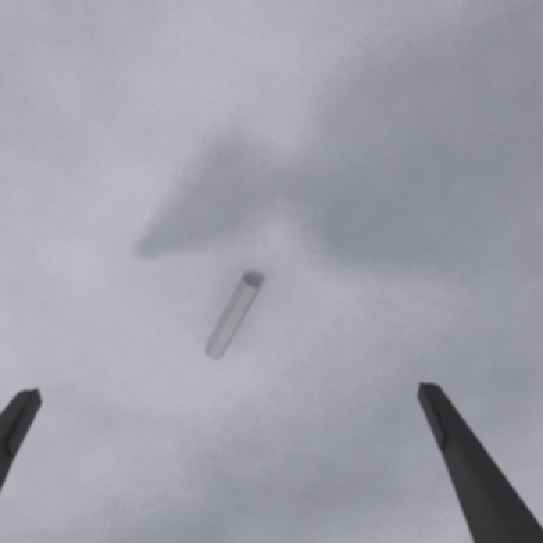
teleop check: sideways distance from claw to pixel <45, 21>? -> Left: 0.049 m.
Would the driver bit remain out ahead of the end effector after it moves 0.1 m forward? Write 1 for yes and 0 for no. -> 0
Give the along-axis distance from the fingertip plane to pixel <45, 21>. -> 0.054 m.
